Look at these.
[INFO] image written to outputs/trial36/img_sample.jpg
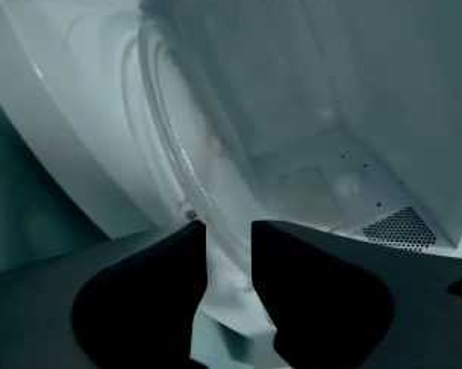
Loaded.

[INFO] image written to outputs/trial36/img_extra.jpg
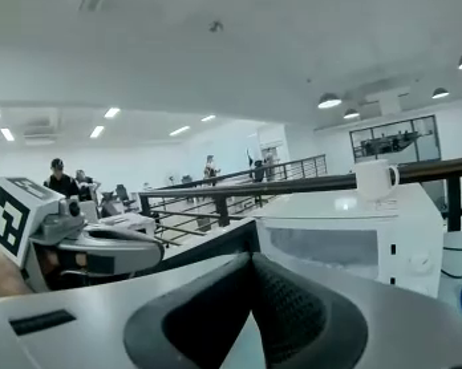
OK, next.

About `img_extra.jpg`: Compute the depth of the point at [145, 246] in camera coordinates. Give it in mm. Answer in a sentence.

I'd estimate 199 mm.

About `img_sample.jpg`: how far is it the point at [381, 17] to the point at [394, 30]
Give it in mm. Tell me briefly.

Close to 18 mm.

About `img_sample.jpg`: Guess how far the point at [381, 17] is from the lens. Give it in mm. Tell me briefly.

Somewhere near 138 mm.

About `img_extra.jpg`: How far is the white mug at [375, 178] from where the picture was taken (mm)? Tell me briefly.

404 mm or so.

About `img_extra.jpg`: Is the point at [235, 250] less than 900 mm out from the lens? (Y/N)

Y

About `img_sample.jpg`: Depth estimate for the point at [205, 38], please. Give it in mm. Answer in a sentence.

The camera is 259 mm from the point at [205, 38].

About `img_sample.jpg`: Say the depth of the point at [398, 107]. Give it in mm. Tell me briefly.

Roughly 188 mm.

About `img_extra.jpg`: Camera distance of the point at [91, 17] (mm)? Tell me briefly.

About 1823 mm from the camera.

